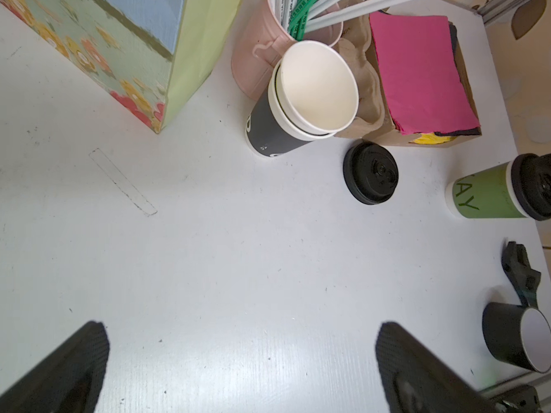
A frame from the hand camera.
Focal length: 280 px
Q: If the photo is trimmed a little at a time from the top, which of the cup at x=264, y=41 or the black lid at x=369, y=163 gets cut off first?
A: the cup
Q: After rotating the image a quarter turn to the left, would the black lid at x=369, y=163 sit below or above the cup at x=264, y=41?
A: above
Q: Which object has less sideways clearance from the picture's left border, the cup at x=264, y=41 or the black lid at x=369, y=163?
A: the cup
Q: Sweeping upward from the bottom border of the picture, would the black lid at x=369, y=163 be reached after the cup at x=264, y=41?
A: no
